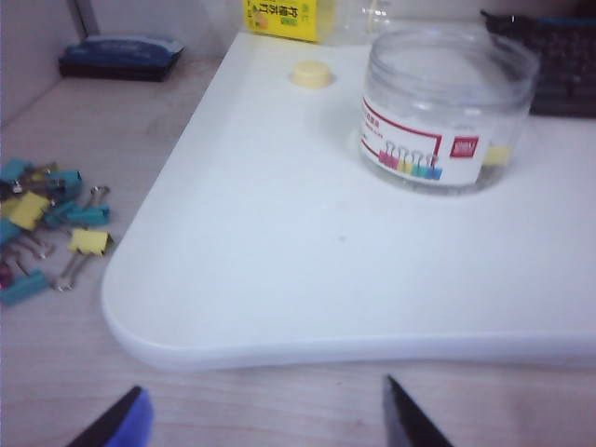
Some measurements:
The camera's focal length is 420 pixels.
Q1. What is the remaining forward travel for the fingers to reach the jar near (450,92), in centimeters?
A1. 16.7

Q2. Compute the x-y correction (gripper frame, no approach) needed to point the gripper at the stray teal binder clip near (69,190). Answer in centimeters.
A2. 17.7 to the left; 5.8 down

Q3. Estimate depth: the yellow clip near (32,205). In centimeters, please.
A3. 30.7

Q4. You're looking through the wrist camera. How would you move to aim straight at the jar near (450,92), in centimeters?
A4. 8.4 to the right; 3.2 up

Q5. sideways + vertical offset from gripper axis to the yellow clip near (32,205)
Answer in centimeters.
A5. 19.1 to the left; 5.7 down

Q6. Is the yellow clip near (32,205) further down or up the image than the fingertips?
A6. up

